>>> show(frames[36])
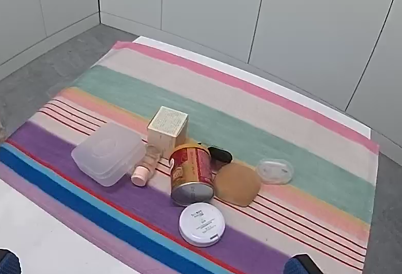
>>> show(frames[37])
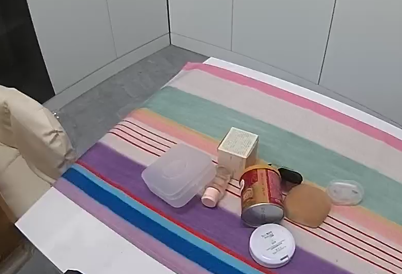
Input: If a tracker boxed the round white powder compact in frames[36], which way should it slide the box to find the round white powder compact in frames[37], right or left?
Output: right
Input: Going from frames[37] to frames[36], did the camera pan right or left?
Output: right
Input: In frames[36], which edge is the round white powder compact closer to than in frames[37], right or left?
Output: left
